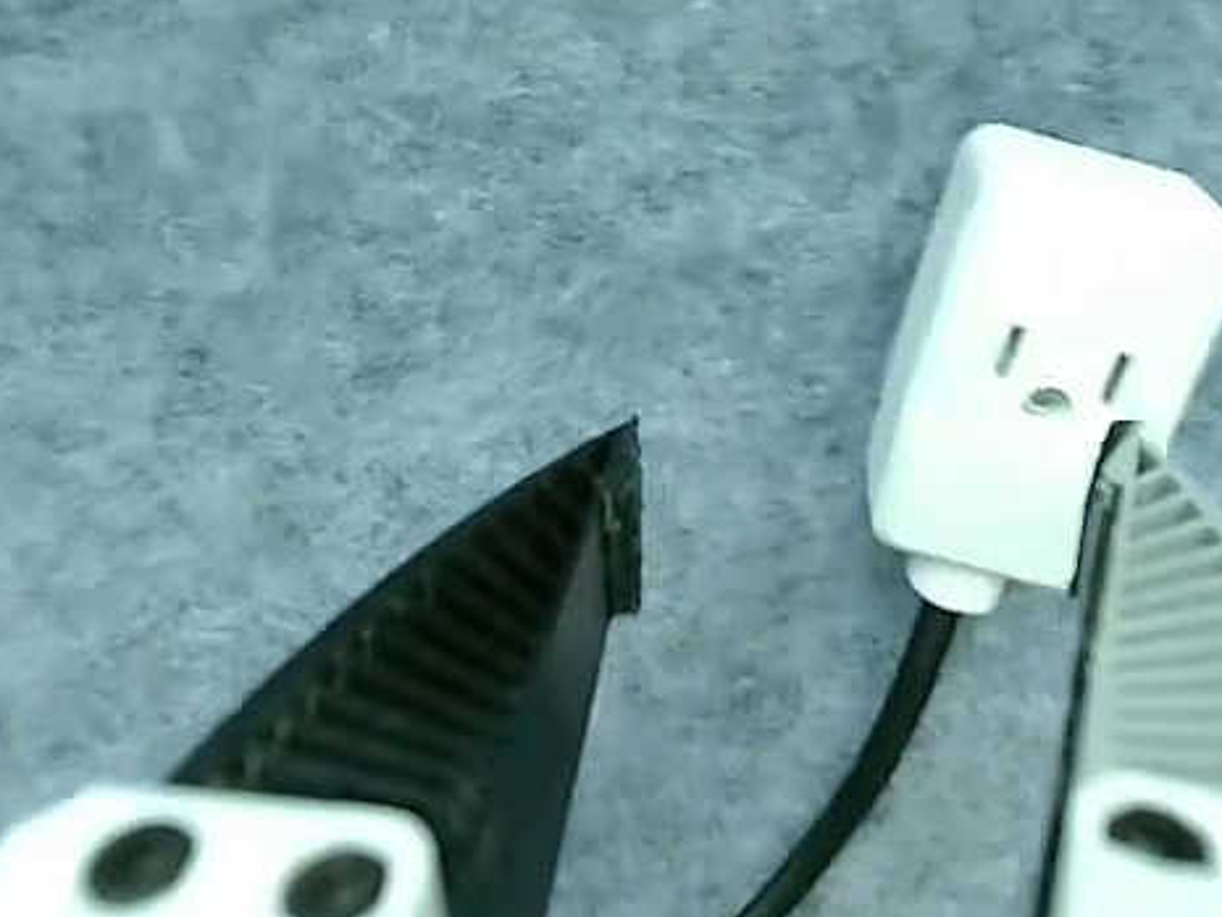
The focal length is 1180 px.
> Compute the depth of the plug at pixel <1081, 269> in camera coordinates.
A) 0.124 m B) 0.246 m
A)
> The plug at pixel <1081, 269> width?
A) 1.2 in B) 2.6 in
A)
